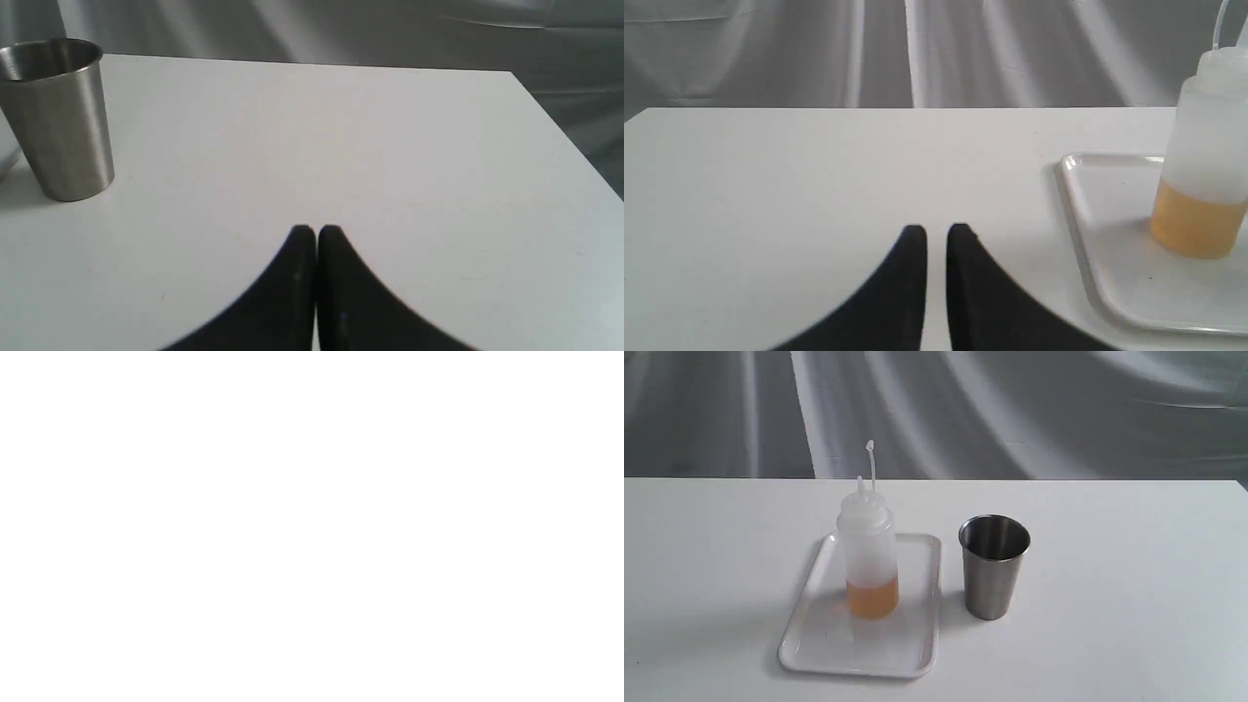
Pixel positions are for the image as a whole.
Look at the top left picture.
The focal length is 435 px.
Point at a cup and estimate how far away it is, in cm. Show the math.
Position in the image: (57, 117)
Endpoints: (47, 40), (63, 201)
Apparent size = √((63 - 47)² + (201 - 40)²) = 162 px
Real size ≈ 14.1 cm
Distance from the camera = focal length · real size / apparent size = 435 · 14.1 / 162 = 37.9 cm
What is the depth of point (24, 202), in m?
0.376
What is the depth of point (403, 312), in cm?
7.6
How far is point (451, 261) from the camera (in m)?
0.362
